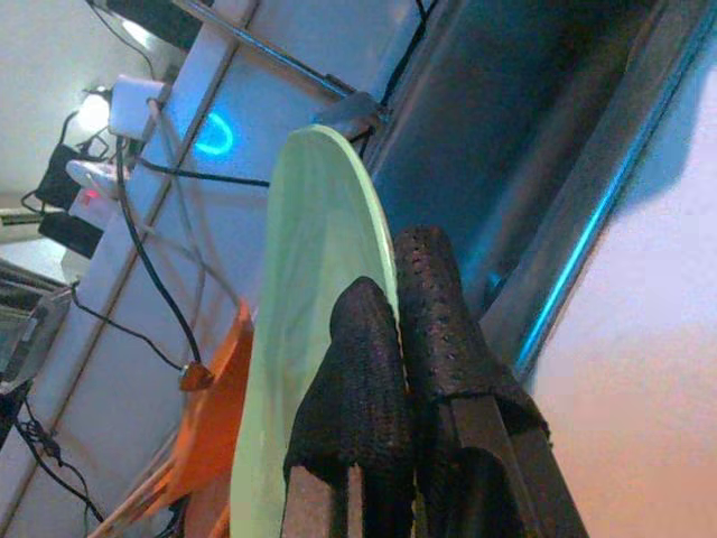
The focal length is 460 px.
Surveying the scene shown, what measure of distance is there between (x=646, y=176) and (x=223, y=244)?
49.2 cm

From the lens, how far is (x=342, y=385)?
0.220 ft

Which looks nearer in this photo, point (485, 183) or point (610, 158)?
point (610, 158)

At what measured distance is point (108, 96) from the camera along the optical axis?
516 millimetres

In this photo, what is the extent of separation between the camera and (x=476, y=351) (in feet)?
0.220

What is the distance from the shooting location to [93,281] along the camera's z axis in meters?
0.550

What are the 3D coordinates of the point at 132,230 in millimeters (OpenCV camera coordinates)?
(-255, -46, 506)

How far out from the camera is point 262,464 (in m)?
0.218

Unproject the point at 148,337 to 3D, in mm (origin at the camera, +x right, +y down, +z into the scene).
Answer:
(-270, 85, 576)

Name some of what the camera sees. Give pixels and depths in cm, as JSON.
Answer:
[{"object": "green plate", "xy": [308, 336], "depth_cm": 20.6}]

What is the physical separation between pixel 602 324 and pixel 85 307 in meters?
0.571

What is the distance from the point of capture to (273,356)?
232 millimetres

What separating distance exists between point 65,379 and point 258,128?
39.5 centimetres

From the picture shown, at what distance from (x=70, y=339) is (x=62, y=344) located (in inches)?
0.45

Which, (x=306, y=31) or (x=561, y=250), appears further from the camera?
(x=306, y=31)

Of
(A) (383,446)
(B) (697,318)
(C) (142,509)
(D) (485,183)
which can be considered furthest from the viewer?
(D) (485,183)

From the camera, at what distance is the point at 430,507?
0.062 m

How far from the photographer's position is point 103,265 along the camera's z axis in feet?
1.802
